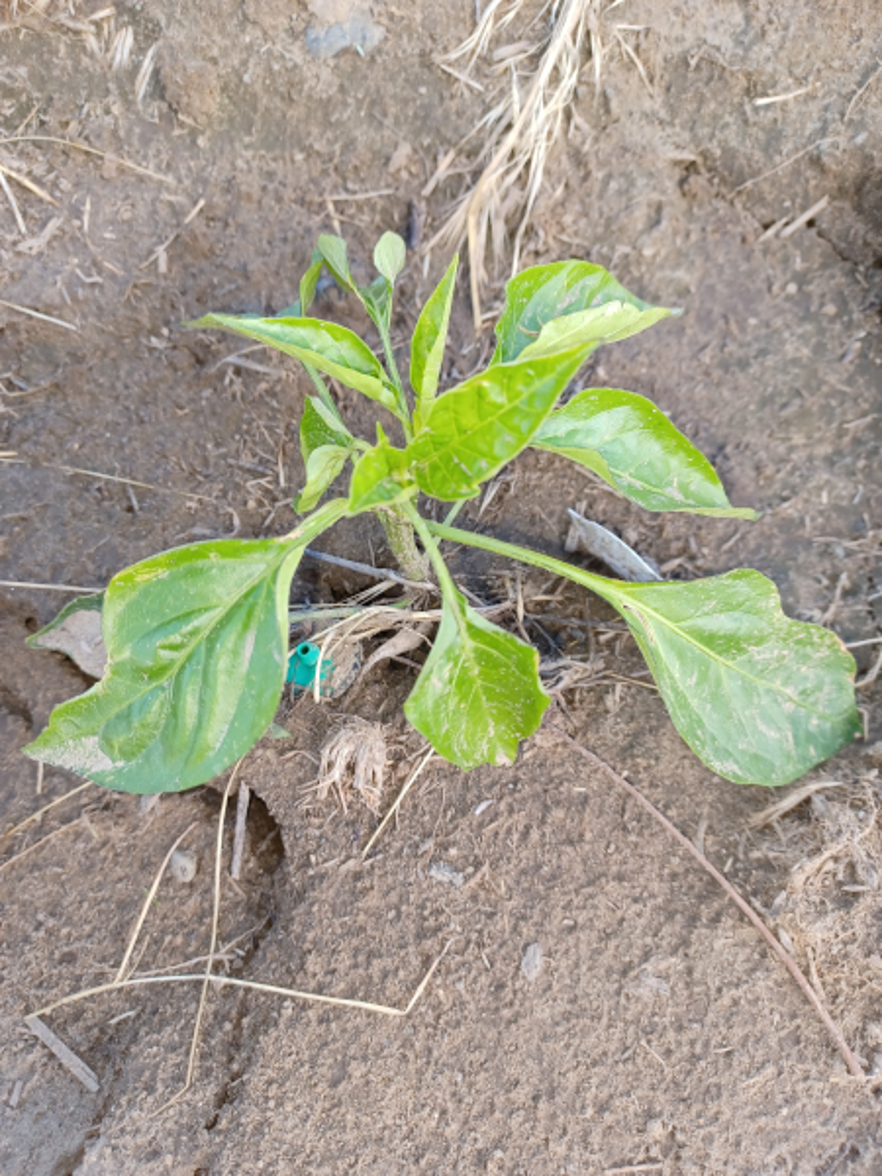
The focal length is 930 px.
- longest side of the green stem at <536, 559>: 83 millimeters
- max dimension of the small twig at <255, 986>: 151 millimeters
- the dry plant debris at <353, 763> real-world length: 37 millimeters
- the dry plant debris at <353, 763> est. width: 26 millimeters
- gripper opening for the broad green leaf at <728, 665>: 68 millimeters
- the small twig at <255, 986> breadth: 3 millimeters
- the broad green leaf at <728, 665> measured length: 180 millimeters
